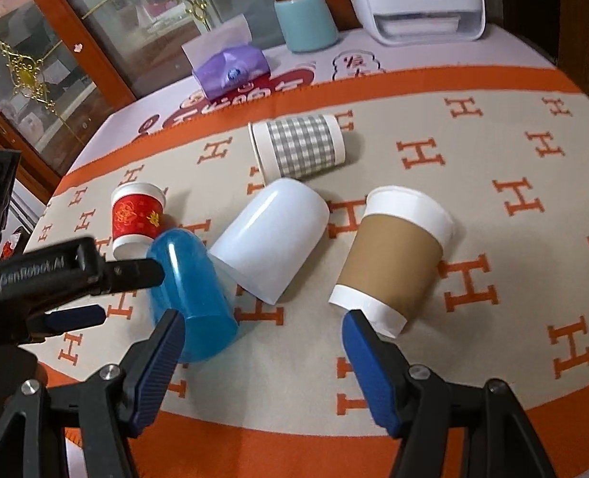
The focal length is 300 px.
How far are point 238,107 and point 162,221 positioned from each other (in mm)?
239

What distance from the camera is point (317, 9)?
436 millimetres

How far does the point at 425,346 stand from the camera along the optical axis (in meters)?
0.188

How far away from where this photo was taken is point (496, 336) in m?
0.172

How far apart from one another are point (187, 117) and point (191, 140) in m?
0.104

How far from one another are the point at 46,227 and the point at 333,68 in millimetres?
676

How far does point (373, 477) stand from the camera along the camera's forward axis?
0.145 meters

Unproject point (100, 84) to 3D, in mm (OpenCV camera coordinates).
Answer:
(-570, -472, 645)

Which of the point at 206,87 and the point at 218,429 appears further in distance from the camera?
the point at 206,87

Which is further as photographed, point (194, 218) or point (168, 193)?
point (168, 193)

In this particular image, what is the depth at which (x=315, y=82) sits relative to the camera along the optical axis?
0.432m

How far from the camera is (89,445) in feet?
0.138

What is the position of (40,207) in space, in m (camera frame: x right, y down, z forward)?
(-1.335, -0.171, 1.113)

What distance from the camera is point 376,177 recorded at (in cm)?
28.5

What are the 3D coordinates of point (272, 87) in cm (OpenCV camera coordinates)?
(-3.3, -26.7, 46.6)

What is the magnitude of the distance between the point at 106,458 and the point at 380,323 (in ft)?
0.501

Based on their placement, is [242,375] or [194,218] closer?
[242,375]

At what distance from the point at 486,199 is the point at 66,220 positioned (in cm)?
66.9

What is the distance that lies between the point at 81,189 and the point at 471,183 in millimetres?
680

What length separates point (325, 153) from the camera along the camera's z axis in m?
0.274

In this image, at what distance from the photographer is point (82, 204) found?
45.8cm

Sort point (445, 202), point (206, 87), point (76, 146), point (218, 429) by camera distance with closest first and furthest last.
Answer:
point (218, 429)
point (445, 202)
point (206, 87)
point (76, 146)

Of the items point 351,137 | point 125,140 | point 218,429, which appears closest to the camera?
point 218,429
